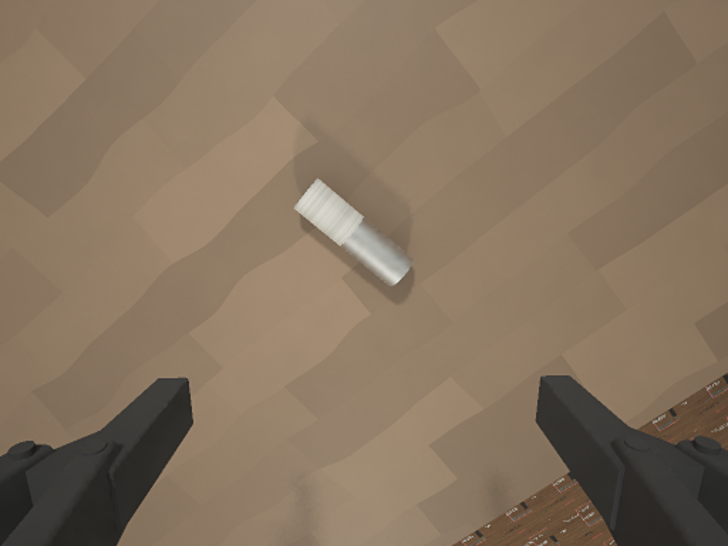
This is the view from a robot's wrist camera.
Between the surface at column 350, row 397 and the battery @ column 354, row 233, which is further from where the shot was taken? Comparing how far the battery @ column 354, row 233 and the surface at column 350, row 397 are from the camera, the farther is the surface at column 350, row 397.
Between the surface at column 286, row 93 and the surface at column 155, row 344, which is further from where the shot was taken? Comparing how far the surface at column 155, row 344 and the surface at column 286, row 93 are from the camera, the farther is the surface at column 155, row 344.
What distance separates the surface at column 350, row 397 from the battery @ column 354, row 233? The distance of the surface at column 350, row 397 from the battery @ column 354, row 233 is about 11.5 cm.
